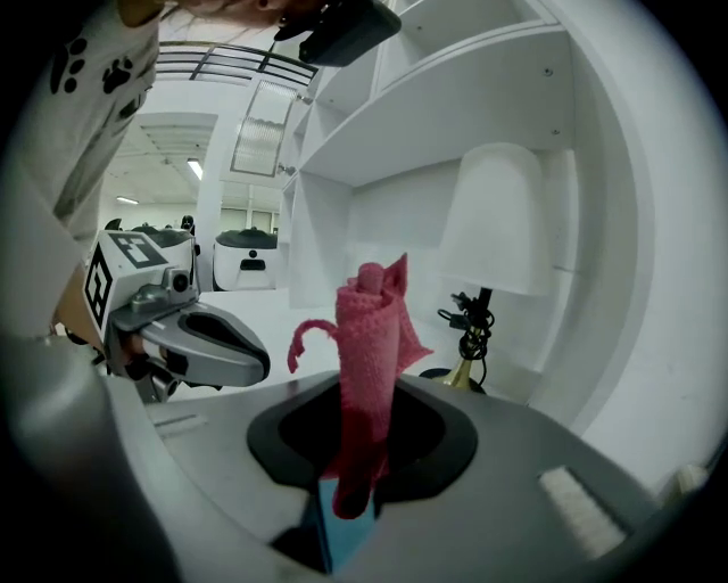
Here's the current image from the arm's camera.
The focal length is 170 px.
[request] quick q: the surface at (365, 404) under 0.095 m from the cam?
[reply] Yes.
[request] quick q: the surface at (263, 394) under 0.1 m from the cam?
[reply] Yes.
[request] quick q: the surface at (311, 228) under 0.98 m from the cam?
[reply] Yes.
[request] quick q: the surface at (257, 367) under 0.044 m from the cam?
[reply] No.
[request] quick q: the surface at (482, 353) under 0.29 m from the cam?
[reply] Yes.
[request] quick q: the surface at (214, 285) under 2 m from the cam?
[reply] Yes.
